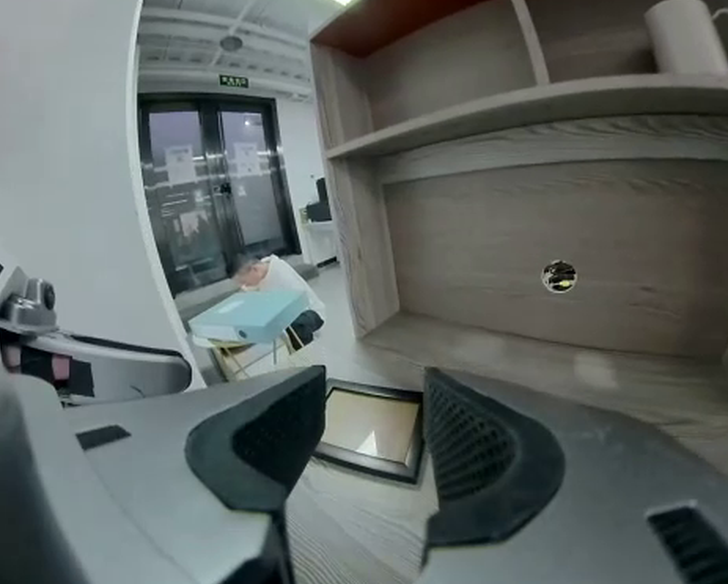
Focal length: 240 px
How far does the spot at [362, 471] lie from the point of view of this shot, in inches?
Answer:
The depth is 9.2 inches.
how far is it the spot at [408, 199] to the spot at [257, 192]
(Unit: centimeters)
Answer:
Roughly 335.9 centimeters in a straight line.
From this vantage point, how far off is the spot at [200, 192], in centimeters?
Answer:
Its depth is about 254.0 centimeters.
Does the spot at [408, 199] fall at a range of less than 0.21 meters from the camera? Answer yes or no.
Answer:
no
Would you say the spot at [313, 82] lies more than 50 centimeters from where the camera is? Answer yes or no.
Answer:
no
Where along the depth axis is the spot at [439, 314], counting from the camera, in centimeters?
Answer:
Looks like 47.2 centimeters.
